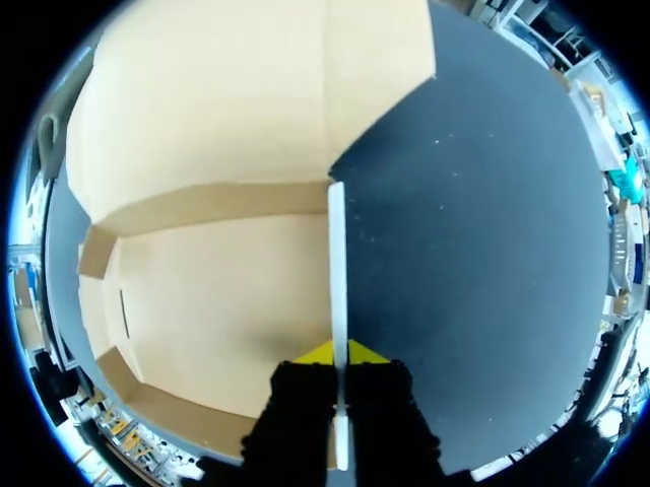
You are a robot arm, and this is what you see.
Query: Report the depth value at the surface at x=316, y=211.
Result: It's roughly 9.9 centimetres from the lens.
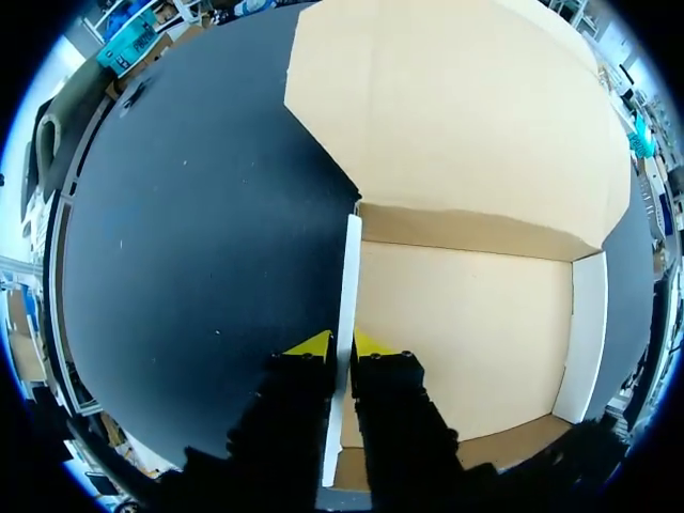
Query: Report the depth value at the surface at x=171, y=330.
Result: It's roughly 12.5 centimetres from the lens.
